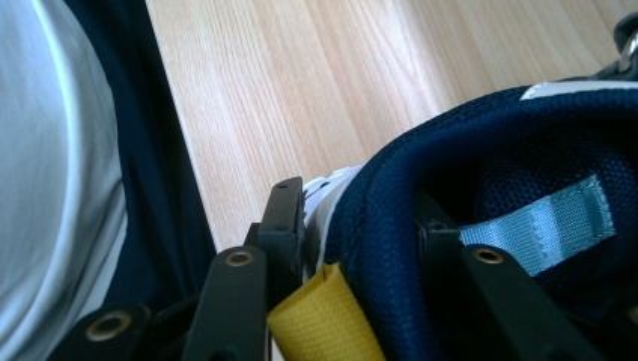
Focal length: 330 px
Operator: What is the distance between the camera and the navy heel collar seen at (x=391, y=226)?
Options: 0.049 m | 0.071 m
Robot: 0.071 m
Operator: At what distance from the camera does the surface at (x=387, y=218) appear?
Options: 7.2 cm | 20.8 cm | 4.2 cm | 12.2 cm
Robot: 7.2 cm
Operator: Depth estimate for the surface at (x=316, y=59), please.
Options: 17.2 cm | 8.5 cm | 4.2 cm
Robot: 17.2 cm
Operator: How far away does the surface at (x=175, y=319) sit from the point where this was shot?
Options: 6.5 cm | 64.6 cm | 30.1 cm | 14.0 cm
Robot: 6.5 cm
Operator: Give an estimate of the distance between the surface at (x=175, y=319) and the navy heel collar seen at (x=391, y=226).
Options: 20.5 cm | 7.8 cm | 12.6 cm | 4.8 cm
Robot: 4.8 cm
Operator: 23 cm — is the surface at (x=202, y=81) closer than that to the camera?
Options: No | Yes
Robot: Yes
